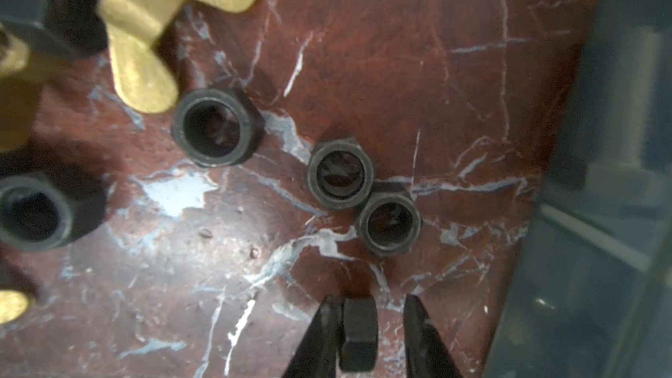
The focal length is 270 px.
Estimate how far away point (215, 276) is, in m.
0.094
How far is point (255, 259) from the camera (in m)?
0.095
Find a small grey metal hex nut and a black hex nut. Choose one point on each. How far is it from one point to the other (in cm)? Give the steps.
Small grey metal hex nut: at (339, 168), depth ≈ 9.2 cm
Black hex nut: at (215, 144), depth ≈ 8.2 cm
Offset in the image plane ≈ 3.8 cm
Depth offset = 9.2 - 8.2 = 1.0 cm
Straight-line distance = sqrt(offset in the image plane^2 + depth offset^2) = sqrt(3.8^2 + 1.0^2) = 3.9 cm
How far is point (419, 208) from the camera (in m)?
0.099
